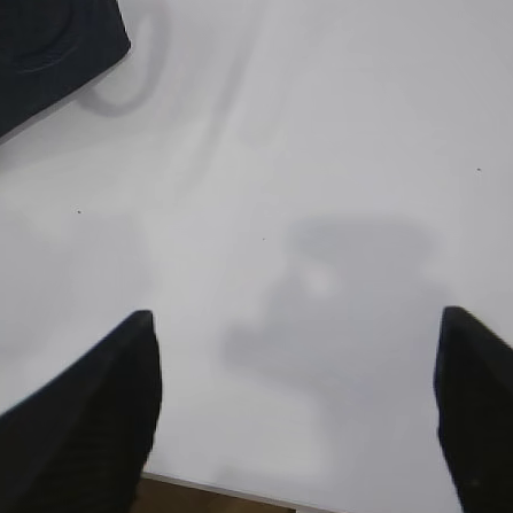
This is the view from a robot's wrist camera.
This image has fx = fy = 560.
As the gripper's camera sees it, which way, up or down, to aim at the bag at (20, 40)? -> Up.
Work out how far left or right the bag at (20, 40) is from the claw. -> Left 0.163 metres.
Along the approach direction, how far is the bag at (20, 40) past the fingertips? -> 0.267 metres.
